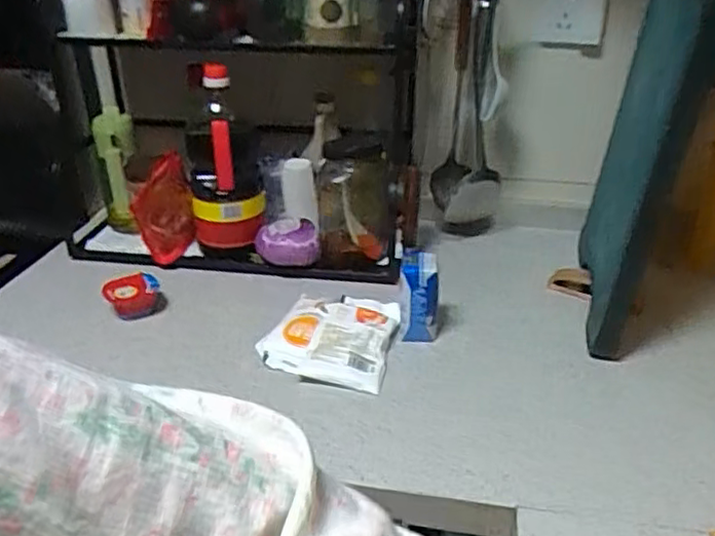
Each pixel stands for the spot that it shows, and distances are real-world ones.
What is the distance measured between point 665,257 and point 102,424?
936mm

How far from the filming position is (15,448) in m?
0.201

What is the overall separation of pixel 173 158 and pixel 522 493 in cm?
71.2

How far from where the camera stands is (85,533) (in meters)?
0.210

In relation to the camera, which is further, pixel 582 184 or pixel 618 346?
pixel 582 184

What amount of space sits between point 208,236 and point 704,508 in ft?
2.527

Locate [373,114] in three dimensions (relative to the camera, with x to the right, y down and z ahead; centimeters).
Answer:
(2.5, -23.7, 102.8)

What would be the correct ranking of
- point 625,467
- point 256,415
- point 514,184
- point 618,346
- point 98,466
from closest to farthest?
point 98,466 → point 256,415 → point 625,467 → point 618,346 → point 514,184

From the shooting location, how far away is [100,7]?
1.051 meters

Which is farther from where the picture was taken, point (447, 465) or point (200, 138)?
point (200, 138)

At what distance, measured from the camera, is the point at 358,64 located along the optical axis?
0.928m

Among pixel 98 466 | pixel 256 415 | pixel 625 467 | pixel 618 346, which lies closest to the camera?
pixel 98 466

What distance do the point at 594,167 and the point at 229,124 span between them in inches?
22.39

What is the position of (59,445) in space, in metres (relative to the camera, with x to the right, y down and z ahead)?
(-0.094, 0.056, 0.214)

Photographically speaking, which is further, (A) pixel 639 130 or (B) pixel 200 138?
(B) pixel 200 138

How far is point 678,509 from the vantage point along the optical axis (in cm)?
59.4

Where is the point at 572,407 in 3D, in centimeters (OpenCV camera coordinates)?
(24.0, 15.5, 73.6)

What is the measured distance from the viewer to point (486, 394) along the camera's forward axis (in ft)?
2.497

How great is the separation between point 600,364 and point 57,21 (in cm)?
95.1

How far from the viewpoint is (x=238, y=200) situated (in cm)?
100.5

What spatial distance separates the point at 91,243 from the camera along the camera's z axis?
3.800 ft

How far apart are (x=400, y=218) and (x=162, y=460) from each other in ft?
3.028

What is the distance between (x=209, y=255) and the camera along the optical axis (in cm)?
106.5
